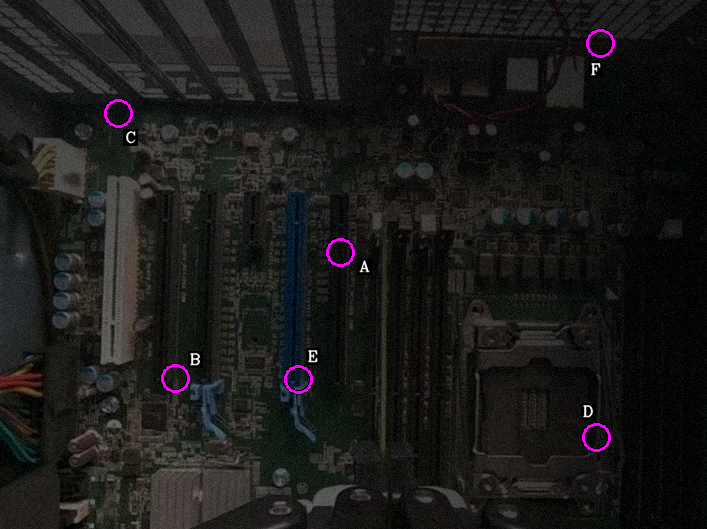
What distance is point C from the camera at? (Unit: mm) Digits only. 236
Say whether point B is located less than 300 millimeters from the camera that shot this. Yep
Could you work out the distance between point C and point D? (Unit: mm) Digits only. 279
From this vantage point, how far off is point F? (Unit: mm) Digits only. 201
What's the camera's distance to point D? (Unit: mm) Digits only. 224
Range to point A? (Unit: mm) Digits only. 227
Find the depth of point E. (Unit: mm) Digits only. 220
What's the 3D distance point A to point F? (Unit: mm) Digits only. 144
